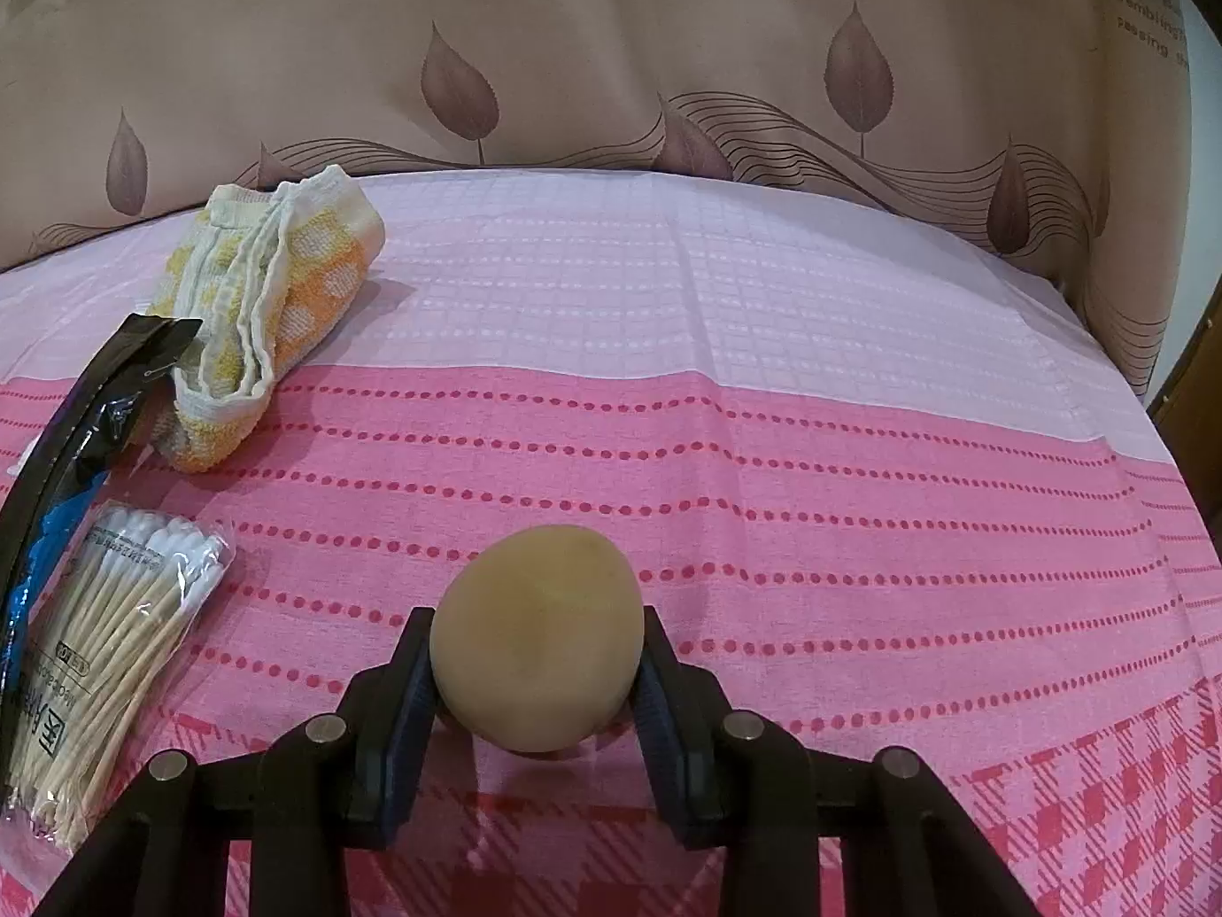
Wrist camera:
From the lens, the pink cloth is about one hundred forty millimetres away.
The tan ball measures thirty-nine millimetres across.
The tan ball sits ninety millimetres from the camera.
